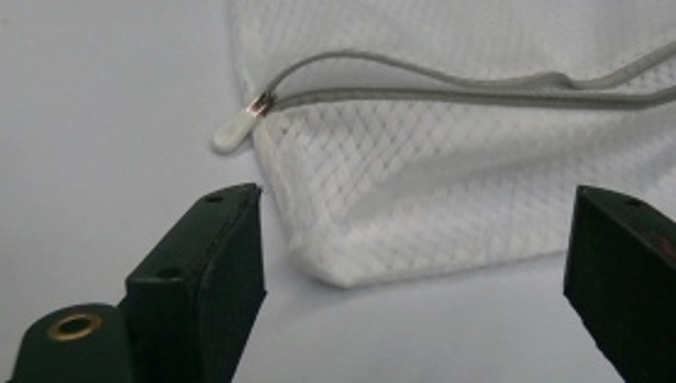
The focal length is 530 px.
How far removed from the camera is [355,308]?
165 millimetres

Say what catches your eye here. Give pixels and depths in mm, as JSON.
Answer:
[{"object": "bag", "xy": [533, 3], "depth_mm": 291}]

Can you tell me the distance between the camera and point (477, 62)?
0.250 m

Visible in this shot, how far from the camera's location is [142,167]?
20.1 cm

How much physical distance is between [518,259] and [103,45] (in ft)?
0.671

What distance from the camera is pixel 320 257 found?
0.577 ft

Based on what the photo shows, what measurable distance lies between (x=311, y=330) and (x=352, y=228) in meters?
0.040

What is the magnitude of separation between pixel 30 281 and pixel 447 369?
0.426 ft

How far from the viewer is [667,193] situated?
203mm

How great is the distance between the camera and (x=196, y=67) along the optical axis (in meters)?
0.241

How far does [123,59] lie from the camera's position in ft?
0.796

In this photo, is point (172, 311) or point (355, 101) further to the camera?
point (355, 101)

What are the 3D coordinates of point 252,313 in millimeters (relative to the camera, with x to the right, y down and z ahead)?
(-15, 22, 96)

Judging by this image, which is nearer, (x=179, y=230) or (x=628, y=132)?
(x=179, y=230)

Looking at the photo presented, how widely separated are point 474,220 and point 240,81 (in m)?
0.117

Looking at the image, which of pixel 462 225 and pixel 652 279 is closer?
pixel 652 279

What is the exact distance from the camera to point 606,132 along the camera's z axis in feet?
0.720

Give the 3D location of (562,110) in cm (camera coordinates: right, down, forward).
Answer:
(9.9, -3.5, 22.8)
